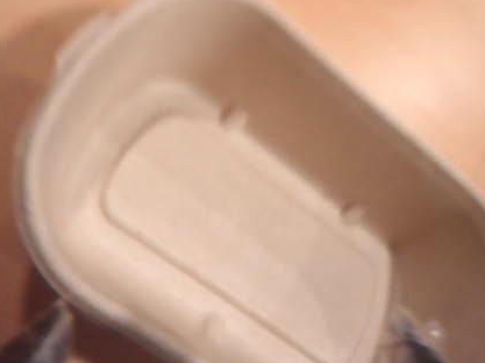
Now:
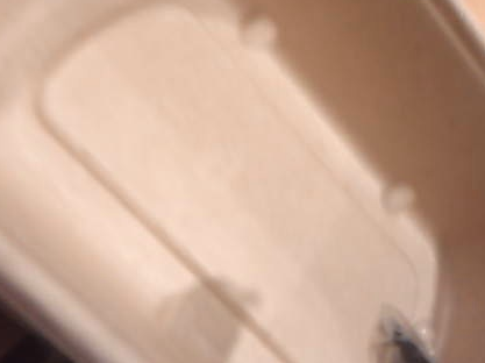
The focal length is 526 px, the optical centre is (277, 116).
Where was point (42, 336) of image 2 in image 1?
on the gripper
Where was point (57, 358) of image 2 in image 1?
on the gripper
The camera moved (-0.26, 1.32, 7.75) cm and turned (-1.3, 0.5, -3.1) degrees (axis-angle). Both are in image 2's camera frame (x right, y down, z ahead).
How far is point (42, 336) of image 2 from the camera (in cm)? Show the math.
Match in image 1: it moves with the camera, so can't triangulate
Depth: about 8.5 cm
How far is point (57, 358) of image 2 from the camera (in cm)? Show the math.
Match in image 1: it moves with the camera, so can't triangulate
Depth: about 8.7 cm
